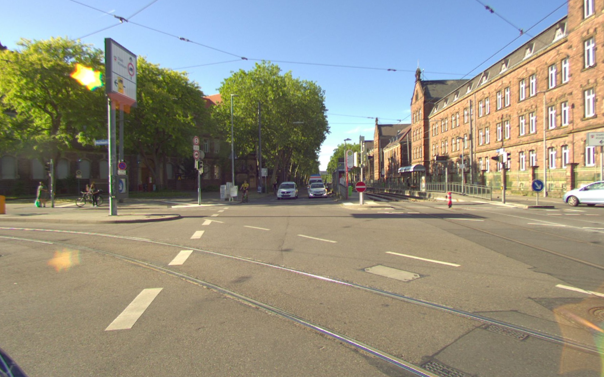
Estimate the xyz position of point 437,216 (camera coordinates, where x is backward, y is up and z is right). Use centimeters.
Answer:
(-1617, -119, 592)

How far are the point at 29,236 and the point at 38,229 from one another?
6.48 ft

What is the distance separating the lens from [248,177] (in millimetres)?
59916

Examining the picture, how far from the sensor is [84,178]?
49548mm

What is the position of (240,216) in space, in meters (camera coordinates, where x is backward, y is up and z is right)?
(-17.56, -1.30, -2.99)

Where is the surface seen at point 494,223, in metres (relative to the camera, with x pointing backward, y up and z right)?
(-13.25, -1.20, 6.85)

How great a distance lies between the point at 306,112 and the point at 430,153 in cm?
3273

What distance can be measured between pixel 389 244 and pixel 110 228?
9905mm

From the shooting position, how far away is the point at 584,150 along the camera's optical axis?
2938 cm

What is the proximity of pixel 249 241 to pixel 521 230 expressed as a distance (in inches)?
321

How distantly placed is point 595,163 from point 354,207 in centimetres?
2233

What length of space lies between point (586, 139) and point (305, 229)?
28516mm

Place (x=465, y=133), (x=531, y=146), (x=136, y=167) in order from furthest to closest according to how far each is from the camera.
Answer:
(x=465, y=133)
(x=136, y=167)
(x=531, y=146)

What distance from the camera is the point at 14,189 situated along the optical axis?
122ft

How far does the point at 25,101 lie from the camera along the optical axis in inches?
1057

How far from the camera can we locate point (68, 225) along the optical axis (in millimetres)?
13636

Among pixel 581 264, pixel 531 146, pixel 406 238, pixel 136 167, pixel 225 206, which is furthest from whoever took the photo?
pixel 136 167

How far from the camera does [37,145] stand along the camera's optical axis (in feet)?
86.3

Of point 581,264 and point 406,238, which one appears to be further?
point 406,238

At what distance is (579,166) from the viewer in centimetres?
2767

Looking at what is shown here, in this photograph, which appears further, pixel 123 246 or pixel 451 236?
pixel 451 236

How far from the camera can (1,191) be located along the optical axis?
134ft

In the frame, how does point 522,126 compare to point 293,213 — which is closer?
point 293,213
